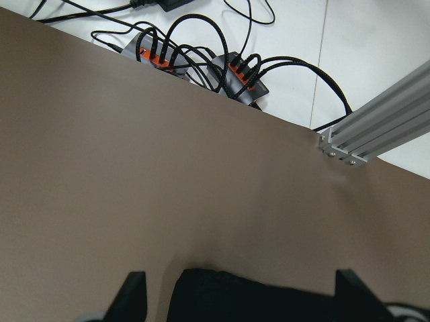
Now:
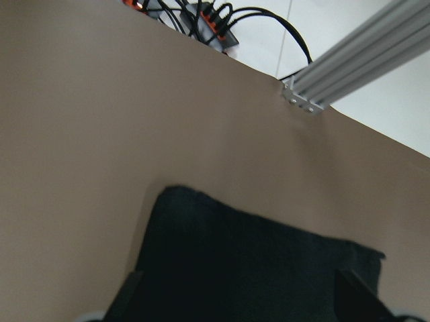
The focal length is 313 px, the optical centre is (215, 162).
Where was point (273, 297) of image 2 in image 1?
out of view
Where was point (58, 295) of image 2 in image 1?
out of view
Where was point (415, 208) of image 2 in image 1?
out of view
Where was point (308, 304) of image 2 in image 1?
out of view
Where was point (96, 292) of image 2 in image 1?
out of view
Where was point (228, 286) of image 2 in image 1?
out of view
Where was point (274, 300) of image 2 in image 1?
out of view
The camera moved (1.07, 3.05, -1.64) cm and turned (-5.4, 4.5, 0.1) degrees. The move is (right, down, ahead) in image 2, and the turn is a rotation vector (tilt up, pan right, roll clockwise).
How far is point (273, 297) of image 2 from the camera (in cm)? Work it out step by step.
Match in image 1: out of view, so can't triangulate
Depth by eye ≈ 34.5 cm
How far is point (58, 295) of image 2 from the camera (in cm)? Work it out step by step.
Match in image 1: out of view, so can't triangulate
Depth by eye ≈ 27.3 cm
